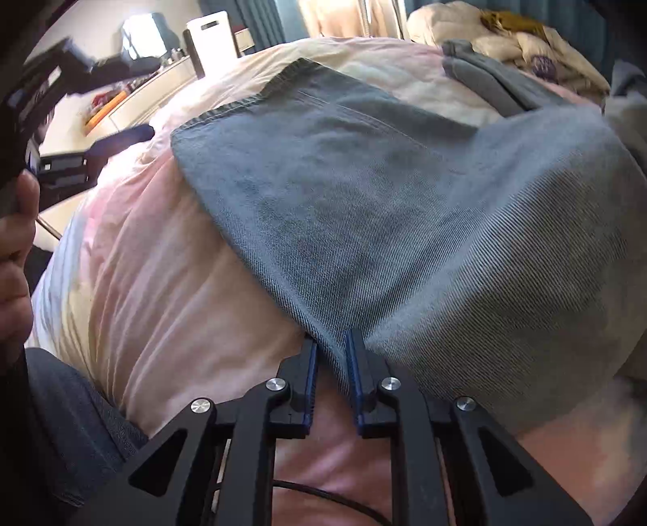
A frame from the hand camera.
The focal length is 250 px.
(1) Please tell me the depth of point [410, 81] as seen from the camera. (in centimeters)
Solution: Approx. 24.2 centimetres
(2) Please tell me the depth of point [363, 384] as seen from the camera. (in centimeters)
Solution: Approx. 7.7 centimetres
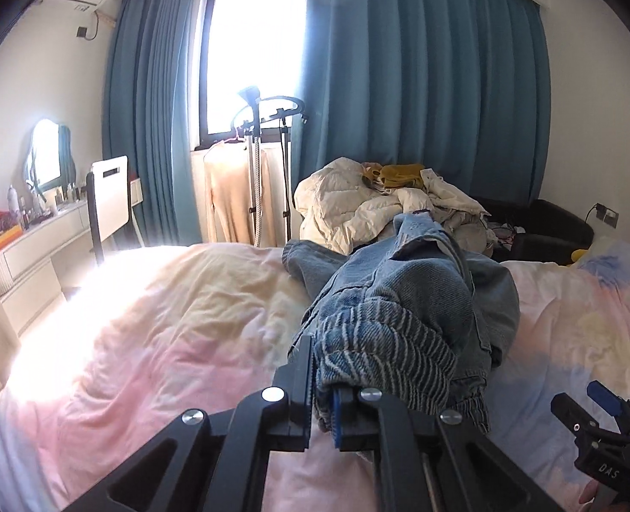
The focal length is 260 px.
(3) Please tell me the depth of point [194, 425] as seen from the camera. (in centimeters)
Solution: Approx. 5.7 centimetres
(4) Please tell me the depth of point [207, 391] as seen from the camera. (in centimeters)
Solution: Approx. 26.5 centimetres
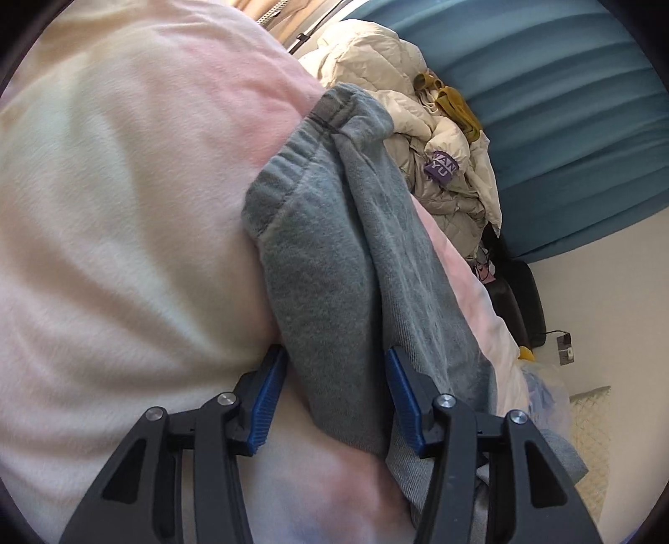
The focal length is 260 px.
(5) Please tell me the depth of point [140, 396] as seen from the camera. (in centimeters)
Solution: Approx. 6.4 centimetres
(6) Please tell me the depth of point [263, 237] as seen from the camera. (in centimeters)
Solution: Approx. 9.7 centimetres
